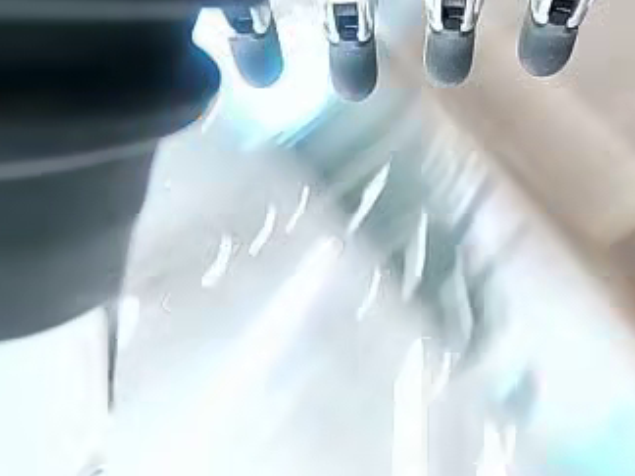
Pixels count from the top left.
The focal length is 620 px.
dist the point at 98,67 to the point at 106,377 (cm): 13
dist the point at 102,265 to the point at 46,373 (cm): 4
dist the point at 79,367 to the point at 71,202 (cm): 6
the point at 106,377 distance from viewpoint (cm): 17
front-most of the point at 79,367, the point at 102,265: point at 102,265
farther one between the point at 46,373 and the point at 16,155: point at 46,373
farther-by the point at 71,202 vs the point at 98,67 (cm): 3
